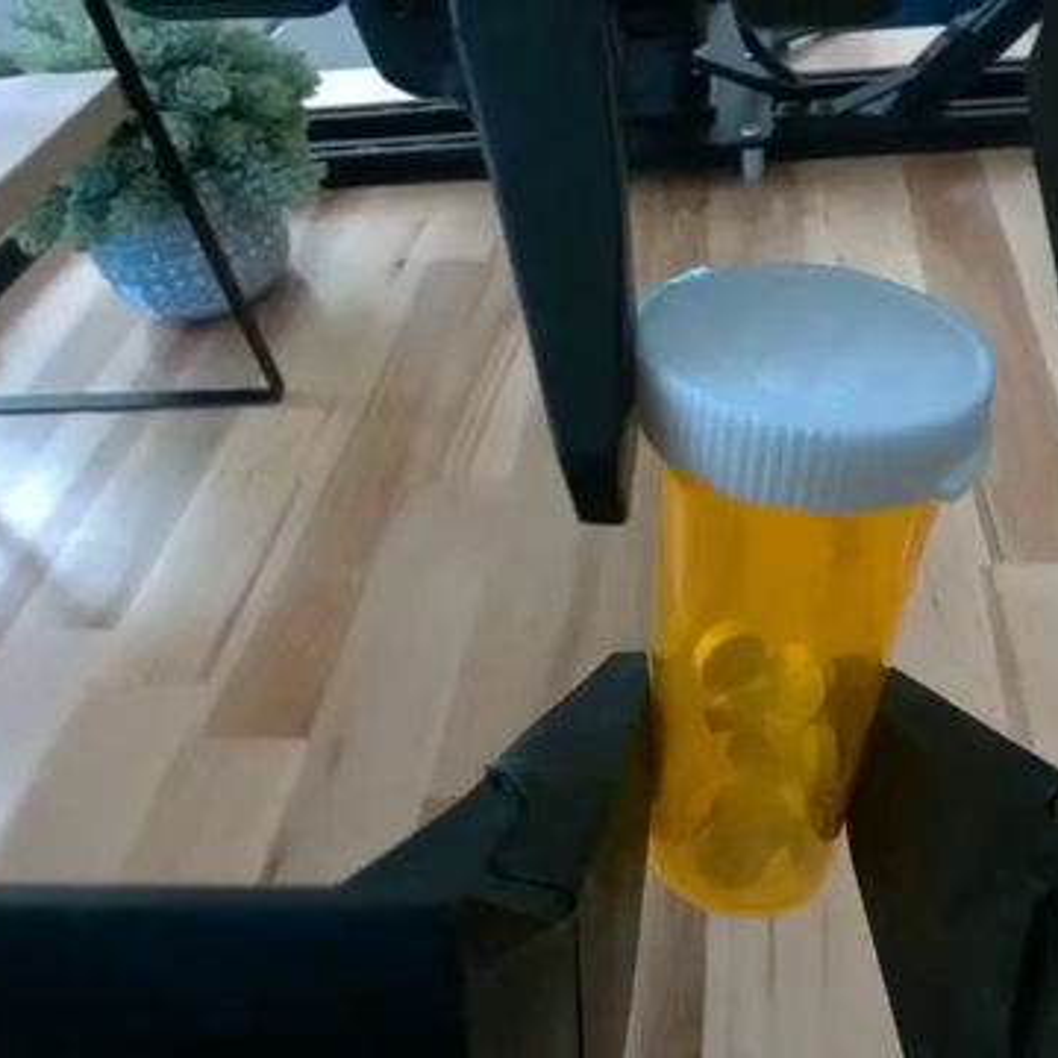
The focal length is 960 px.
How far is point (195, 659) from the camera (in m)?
0.335
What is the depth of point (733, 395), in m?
0.069
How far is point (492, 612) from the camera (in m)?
0.337
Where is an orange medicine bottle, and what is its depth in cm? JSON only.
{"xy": [815, 371], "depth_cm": 7.1}
